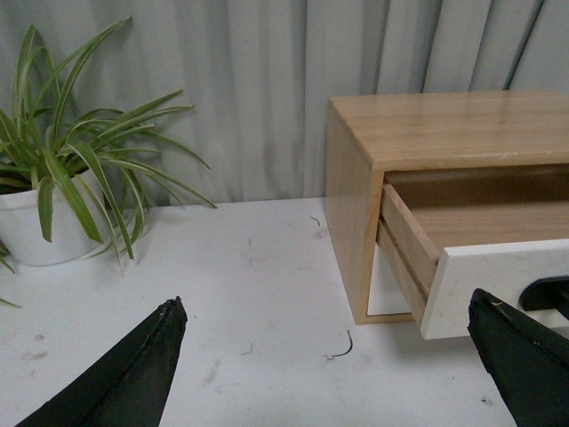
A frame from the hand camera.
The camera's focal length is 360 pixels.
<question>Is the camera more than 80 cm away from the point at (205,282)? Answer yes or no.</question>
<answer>No</answer>
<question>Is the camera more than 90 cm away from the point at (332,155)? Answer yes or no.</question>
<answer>No</answer>
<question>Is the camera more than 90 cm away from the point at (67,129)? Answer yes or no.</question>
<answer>No</answer>
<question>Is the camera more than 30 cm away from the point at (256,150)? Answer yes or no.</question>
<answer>Yes</answer>
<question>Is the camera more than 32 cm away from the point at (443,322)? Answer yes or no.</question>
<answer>No</answer>
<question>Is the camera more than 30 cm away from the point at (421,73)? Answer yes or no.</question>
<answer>Yes</answer>
